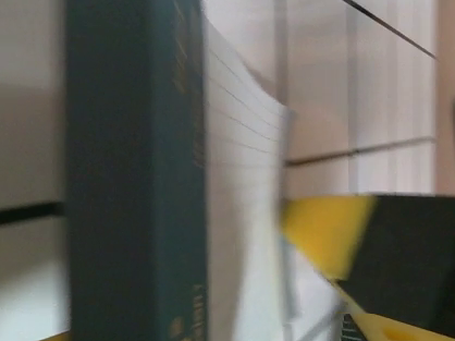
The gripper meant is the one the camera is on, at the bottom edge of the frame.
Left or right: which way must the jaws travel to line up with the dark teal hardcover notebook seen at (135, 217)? Left.
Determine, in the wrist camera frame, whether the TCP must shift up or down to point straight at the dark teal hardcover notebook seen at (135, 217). Up.
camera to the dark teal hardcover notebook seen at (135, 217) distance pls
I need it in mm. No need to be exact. Approximately 42 millimetres.
